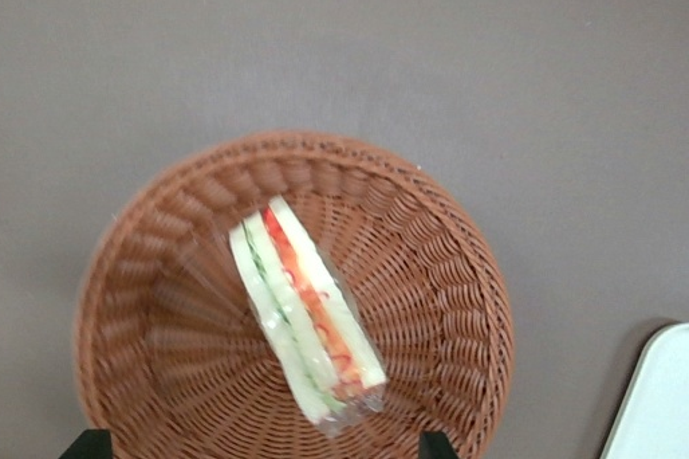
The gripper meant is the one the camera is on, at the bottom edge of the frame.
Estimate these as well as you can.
Q: How far the fingers are from the basket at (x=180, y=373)? Tell me briefly.
A: Approximately 24.3 cm.
